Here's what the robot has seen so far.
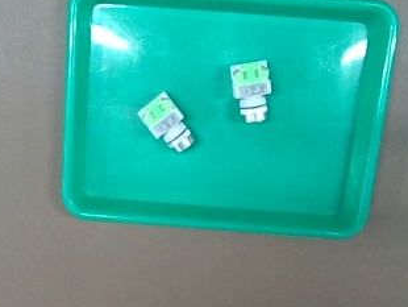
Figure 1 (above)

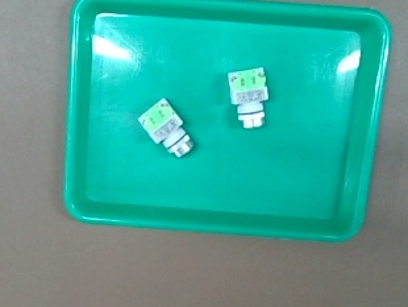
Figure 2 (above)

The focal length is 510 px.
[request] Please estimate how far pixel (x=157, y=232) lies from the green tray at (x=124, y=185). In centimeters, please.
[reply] 6.9
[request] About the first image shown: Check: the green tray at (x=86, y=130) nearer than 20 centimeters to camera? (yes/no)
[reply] no
